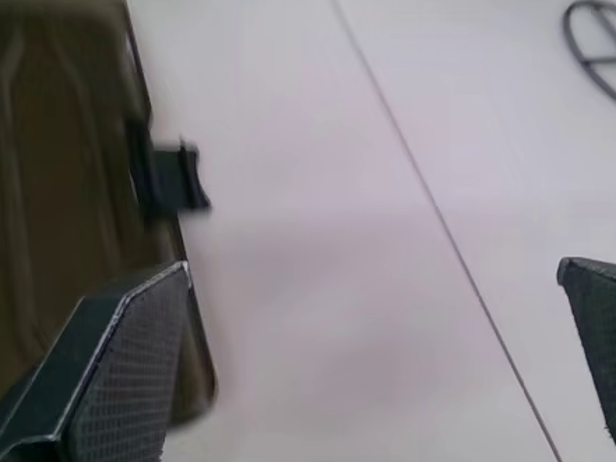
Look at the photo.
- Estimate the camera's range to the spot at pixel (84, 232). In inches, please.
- About 8.2 inches.
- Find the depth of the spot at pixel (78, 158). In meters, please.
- About 0.226 meters.
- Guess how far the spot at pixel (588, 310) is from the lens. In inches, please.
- About 3.7 inches.
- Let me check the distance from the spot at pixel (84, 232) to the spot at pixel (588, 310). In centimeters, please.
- About 17.7 centimeters.
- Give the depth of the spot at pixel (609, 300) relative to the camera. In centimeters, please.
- About 8.8 centimeters.
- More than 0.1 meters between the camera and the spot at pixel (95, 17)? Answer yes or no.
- Yes.
